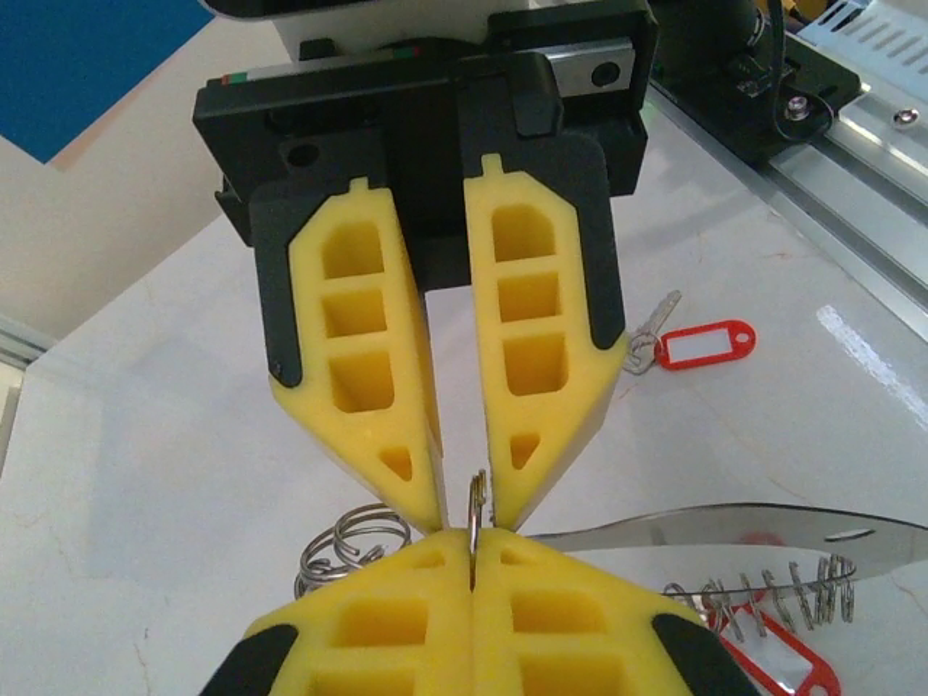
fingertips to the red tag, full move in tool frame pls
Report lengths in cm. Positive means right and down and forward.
(11.9, 13.1, 7.6)
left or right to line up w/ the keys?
right
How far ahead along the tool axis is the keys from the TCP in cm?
21.6
